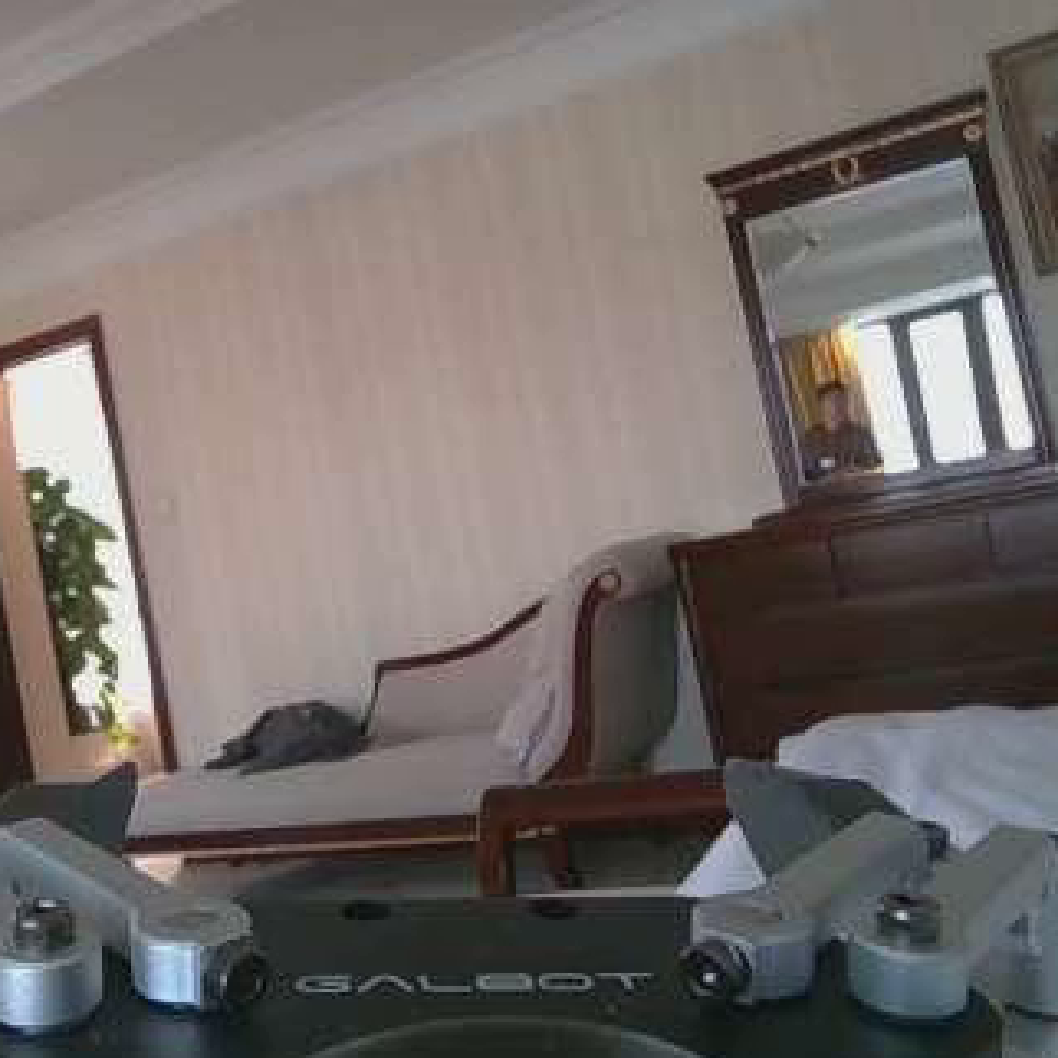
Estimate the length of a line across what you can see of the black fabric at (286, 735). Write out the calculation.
True size ~ 45.1 cm
Edges: (225, 747), (357, 723)
Size in the image = sqrt((357 - 225)**2 + (747 - 723)**2) = 134 px
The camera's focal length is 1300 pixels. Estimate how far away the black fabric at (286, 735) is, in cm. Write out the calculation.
Depth = focal length * true size / size in the image = 1300 * 45.1 / 134 = 437.5 cm
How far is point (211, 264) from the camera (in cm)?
460.5
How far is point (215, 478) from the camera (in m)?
4.633
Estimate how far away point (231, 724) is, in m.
4.636
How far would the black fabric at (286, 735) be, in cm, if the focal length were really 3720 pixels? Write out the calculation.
Depth = focal length * true size / size in the image = 3720 * 45.1 / 134 = 1252.0 cm
